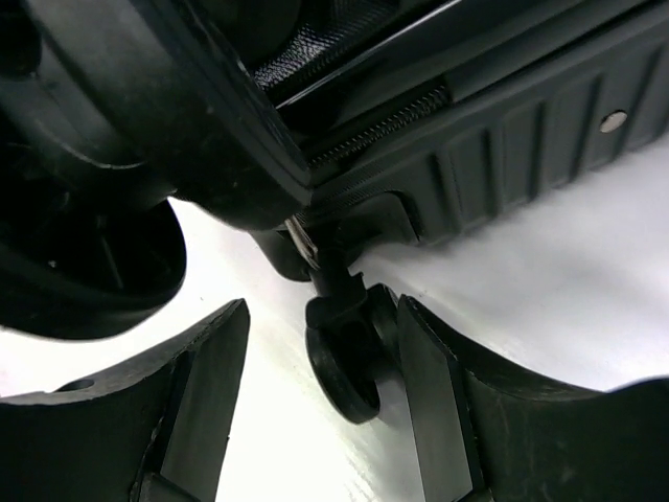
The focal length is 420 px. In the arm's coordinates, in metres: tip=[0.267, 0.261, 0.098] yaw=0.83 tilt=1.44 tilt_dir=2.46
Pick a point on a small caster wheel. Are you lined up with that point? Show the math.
Small caster wheel: pixel (350, 361)
Going straight down, the gripper lands at: (359, 342)
Error right in the picture ≈ -0.005 m
Error up in the picture ≈ -0.006 m
Picture right, in the arm's axes = (cos(yaw), sin(yaw)) = (cos(0.83), sin(0.83)) = (0.675, 0.738)
Picture up, in the arm's axes = (-sin(yaw), cos(yaw)) = (-0.738, 0.675)
Move = error right × picture right + error up × picture up = -0.005 × (0.675, 0.738) + (-0.006) × (-0.738, 0.675) = (0.001, -0.008) m
Goal = tip + move = (0.267, 0.261) + (0.001, -0.008) = (0.268, 0.253) m
Distance to move = √(0.001² + (-0.008)²) = 0.008 m
Lined up (within 0.02 m)? 0.008 < 0.02, so yes
